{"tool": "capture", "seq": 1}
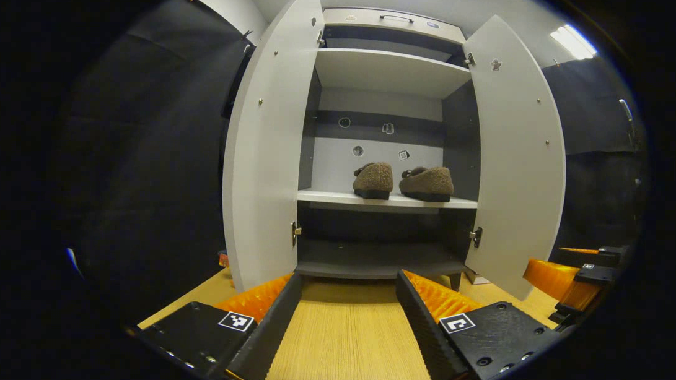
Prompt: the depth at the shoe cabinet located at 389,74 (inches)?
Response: 21

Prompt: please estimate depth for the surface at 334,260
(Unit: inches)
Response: 20

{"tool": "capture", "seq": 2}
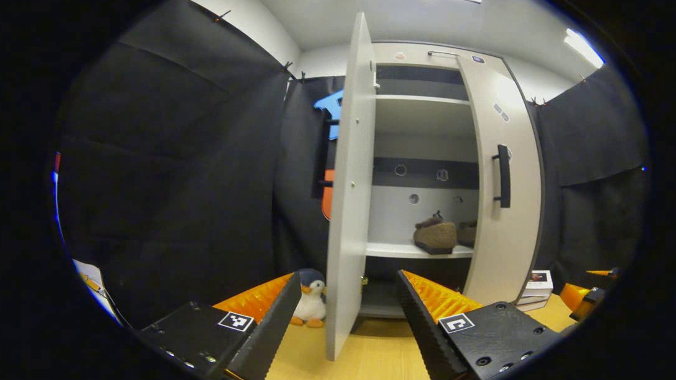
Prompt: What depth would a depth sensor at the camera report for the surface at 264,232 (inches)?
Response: 39

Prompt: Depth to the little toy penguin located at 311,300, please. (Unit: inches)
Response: 24

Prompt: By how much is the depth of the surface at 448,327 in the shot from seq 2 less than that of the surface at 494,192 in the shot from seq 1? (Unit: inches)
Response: 12

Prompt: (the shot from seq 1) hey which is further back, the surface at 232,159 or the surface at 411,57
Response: surface at 411,57

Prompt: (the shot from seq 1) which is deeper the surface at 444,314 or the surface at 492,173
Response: surface at 492,173

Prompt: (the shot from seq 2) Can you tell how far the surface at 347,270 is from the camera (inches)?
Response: 11

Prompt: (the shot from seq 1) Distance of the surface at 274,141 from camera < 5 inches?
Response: nope

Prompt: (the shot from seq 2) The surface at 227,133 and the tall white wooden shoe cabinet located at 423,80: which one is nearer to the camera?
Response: tall white wooden shoe cabinet located at 423,80

